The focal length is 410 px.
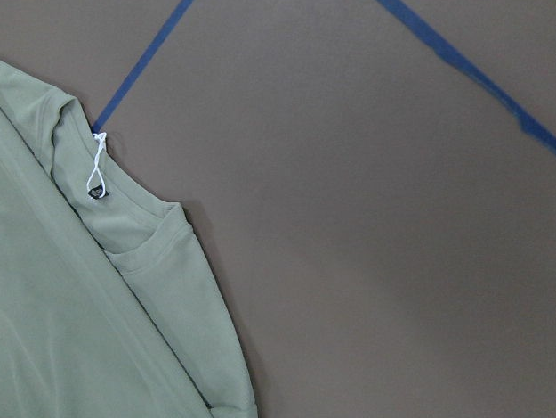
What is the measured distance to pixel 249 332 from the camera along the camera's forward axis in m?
0.323

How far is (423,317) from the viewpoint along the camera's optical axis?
0.270 metres

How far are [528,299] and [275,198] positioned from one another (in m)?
0.177

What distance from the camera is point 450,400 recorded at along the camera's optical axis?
264 mm

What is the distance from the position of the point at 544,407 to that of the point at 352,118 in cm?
21.5

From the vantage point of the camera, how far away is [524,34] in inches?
9.60

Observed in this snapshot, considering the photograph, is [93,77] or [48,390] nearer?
[93,77]

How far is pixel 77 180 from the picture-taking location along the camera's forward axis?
39.3 cm

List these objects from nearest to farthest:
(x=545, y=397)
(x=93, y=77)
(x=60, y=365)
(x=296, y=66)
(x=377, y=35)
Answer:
1. (x=545, y=397)
2. (x=377, y=35)
3. (x=296, y=66)
4. (x=93, y=77)
5. (x=60, y=365)

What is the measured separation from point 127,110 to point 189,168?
0.082 m

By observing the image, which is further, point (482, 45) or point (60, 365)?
point (60, 365)

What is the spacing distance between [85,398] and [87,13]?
1.194ft

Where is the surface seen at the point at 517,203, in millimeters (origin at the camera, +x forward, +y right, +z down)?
(247, 144, -3)

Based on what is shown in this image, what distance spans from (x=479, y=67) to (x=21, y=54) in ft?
1.417

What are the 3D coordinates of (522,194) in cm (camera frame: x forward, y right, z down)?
(24.6, 14.6, -0.9)

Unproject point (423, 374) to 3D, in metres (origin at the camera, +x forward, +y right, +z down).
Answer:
(0.271, 0.096, 0.109)

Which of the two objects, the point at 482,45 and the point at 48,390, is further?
the point at 48,390

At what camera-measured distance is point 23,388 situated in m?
0.434

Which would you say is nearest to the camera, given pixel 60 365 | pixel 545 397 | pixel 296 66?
pixel 545 397

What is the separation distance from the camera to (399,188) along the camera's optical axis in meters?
0.275

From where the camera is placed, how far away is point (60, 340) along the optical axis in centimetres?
41.0

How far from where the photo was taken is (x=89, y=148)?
15.12 inches

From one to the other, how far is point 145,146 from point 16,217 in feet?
0.603
